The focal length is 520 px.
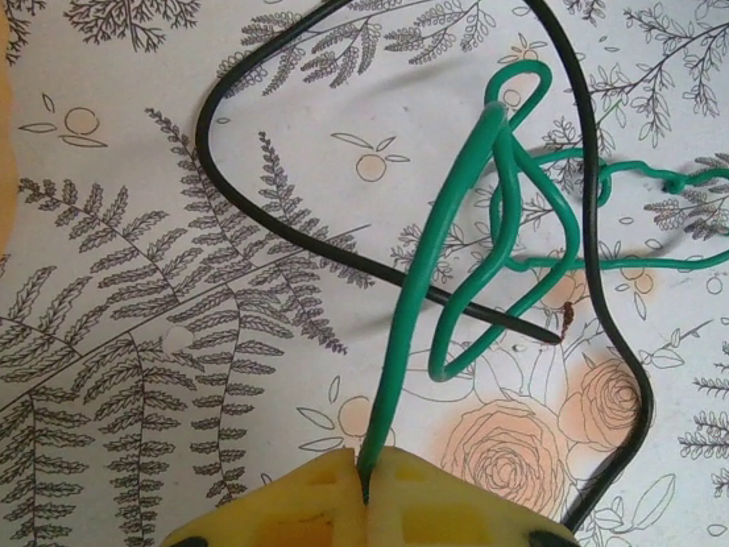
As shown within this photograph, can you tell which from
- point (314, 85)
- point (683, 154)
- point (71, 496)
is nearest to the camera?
point (71, 496)

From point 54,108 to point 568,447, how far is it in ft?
0.527

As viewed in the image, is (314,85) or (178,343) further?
(314,85)

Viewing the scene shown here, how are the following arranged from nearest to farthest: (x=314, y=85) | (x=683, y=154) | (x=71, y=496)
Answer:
(x=71, y=496)
(x=314, y=85)
(x=683, y=154)

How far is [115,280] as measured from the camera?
0.393ft

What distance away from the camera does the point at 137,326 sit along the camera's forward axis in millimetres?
120

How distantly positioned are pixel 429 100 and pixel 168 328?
95 mm

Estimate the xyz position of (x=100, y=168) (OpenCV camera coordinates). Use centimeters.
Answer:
(-6.4, -2.5, 12.3)

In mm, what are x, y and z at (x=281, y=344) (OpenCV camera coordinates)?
(-21, 18, 127)

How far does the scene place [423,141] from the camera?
0.147 m

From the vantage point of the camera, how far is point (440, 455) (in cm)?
13.3

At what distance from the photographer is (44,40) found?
0.409 feet

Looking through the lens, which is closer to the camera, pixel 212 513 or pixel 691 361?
pixel 212 513

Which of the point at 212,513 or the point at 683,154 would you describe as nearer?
the point at 212,513

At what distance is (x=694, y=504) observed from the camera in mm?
151

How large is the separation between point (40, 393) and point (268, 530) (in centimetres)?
7.2

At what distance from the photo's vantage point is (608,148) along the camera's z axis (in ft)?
0.539

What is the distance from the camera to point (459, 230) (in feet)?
0.478

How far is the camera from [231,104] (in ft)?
0.441

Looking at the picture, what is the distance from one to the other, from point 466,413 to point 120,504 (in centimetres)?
8.7

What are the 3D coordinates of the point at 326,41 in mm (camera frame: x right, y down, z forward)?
(-11, -65, 145)

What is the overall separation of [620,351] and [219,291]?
0.376 feet
